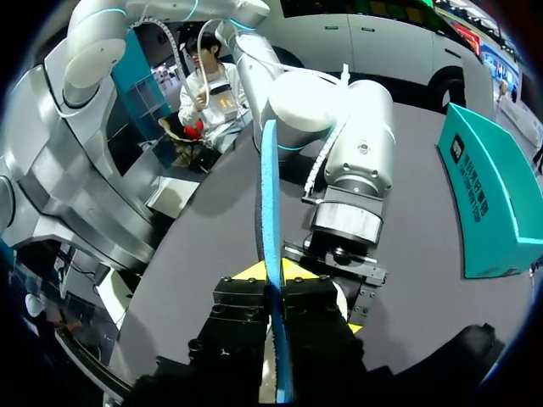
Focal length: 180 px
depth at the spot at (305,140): 10.4in
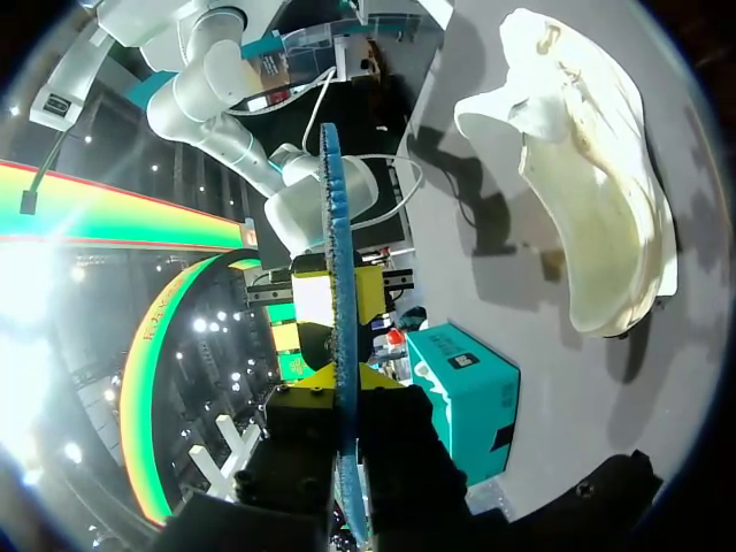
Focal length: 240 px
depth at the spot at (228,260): 199.8in
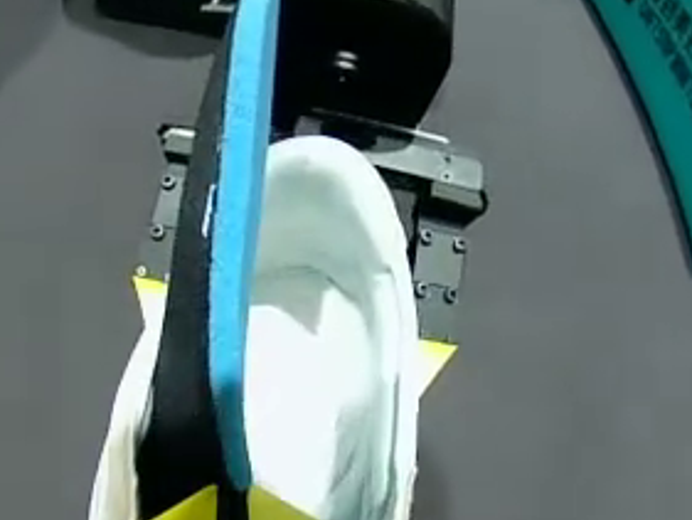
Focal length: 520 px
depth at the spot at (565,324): 10.2in
